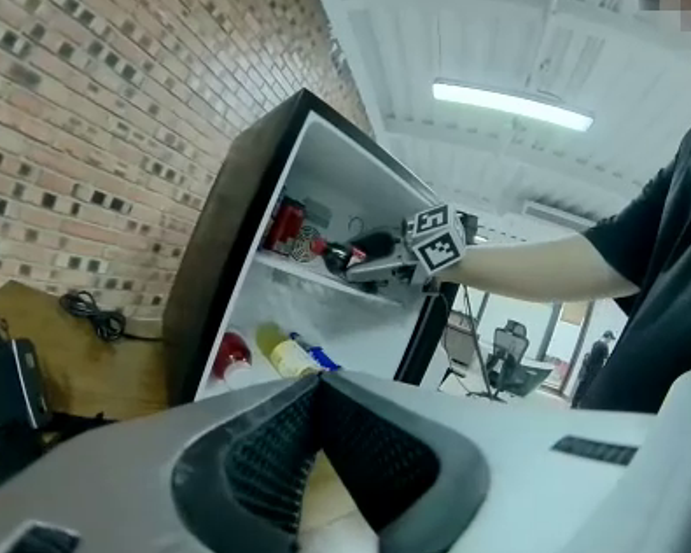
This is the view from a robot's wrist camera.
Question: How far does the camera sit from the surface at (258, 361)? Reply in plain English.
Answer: The surface at (258, 361) lies at roughly 496mm from the camera.

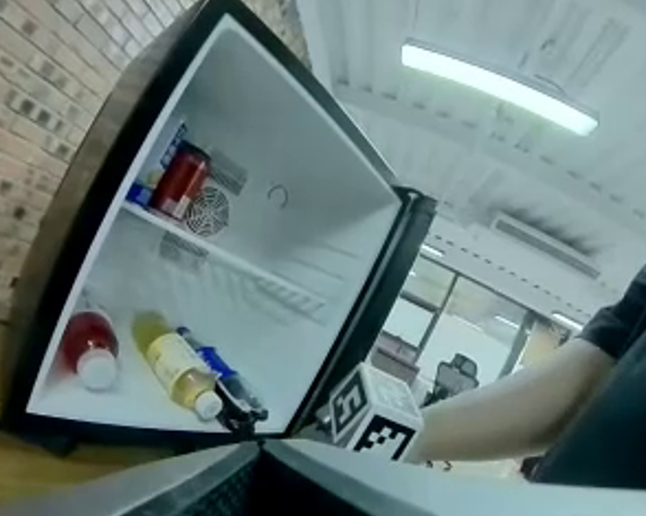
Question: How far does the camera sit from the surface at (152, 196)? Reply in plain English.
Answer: The surface at (152, 196) lies at roughly 399mm from the camera.

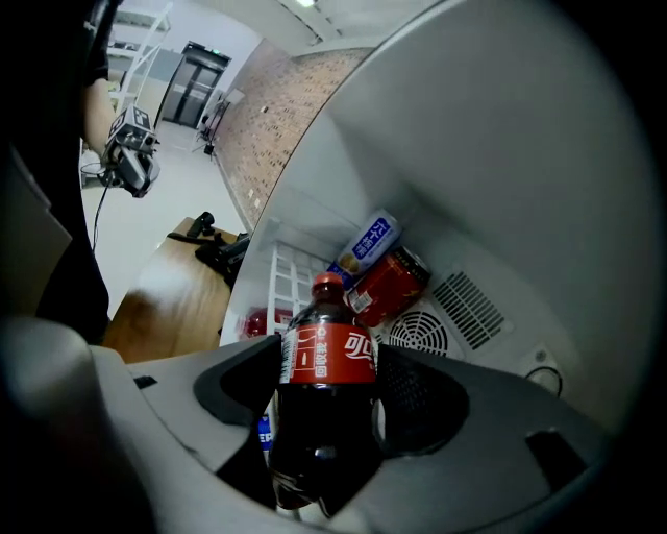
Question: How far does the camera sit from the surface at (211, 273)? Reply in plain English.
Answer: The surface at (211, 273) lies at roughly 402mm from the camera.

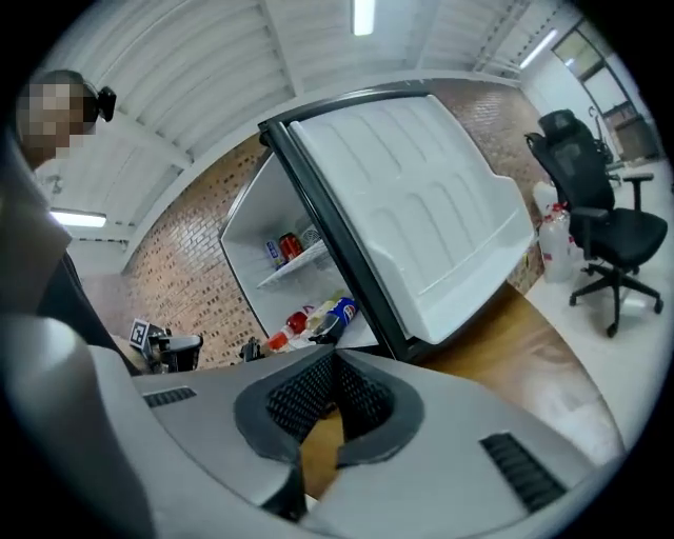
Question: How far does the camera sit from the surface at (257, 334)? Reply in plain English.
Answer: The surface at (257, 334) lies at roughly 1295mm from the camera.

